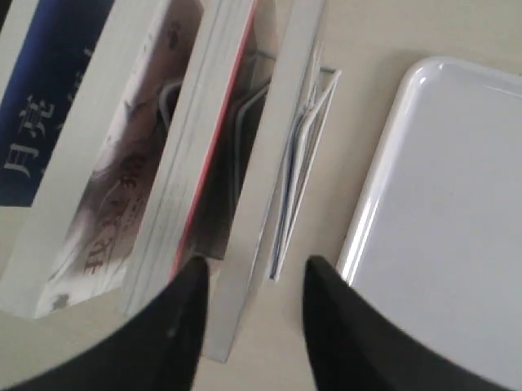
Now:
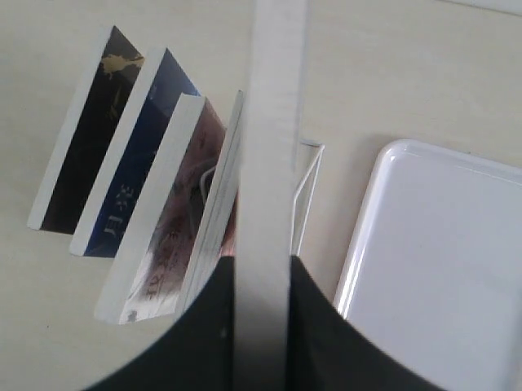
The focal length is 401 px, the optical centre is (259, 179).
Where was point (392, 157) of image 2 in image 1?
[422, 79]
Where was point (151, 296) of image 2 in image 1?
[94, 269]
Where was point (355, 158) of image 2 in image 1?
[373, 84]
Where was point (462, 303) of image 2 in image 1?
[495, 263]
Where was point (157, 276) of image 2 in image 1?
[103, 241]
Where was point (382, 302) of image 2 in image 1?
[399, 261]
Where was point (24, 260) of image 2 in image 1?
out of view
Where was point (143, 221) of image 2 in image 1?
[72, 159]
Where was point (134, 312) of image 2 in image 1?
[63, 296]
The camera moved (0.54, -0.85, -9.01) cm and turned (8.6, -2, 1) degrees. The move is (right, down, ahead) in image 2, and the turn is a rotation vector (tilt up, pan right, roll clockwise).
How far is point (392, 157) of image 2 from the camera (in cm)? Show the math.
Match in image 1: (422, 79)
Lens distortion: small
Corrected for the turn = (422, 79) rotated by (-8.6, 2, -1) degrees = (433, 137)
Parallax in x = 433 - 392 = 41 px
Pixels from centre = 433 - 259 = 174 px
Depth = (focal length * move right - pixels from centre * move ahead) / parallax = (401 * 0.54 - 174 * (-9.01)) / 41 = (216.54 - (-1567.74)) / 41 = 1784.28 / 41 = 43.5 cm
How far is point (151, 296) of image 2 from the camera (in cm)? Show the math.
Match in image 1: (94, 269)
Lens distortion: small
Corrected for the turn = (94, 269) rotated by (-8.6, 2, -1) degrees = (105, 336)
Parallax in x = 105 - 151 = -46 px
Pixels from centre = 105 - 259 = -154 px
Depth = (focal length * move right - pixels from centre * move ahead) / parallax = (401 * 0.54 - (-154) * (-9.01)) / (-46) = (216.54 - 1387.54) / (-46) = -1171 / (-46) = 25.5 cm
